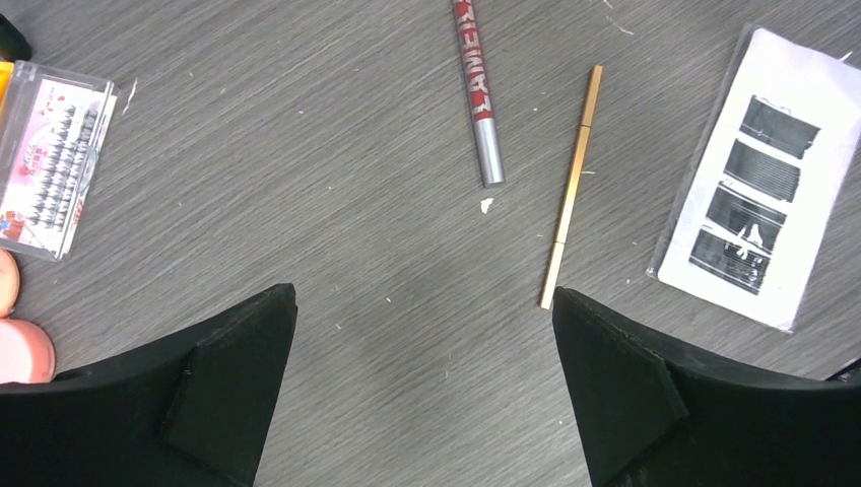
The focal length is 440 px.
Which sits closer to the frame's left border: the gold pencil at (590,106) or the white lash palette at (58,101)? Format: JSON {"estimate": "the white lash palette"}
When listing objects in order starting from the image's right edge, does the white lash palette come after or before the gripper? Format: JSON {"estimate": "after"}
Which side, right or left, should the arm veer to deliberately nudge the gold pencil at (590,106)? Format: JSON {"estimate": "right"}
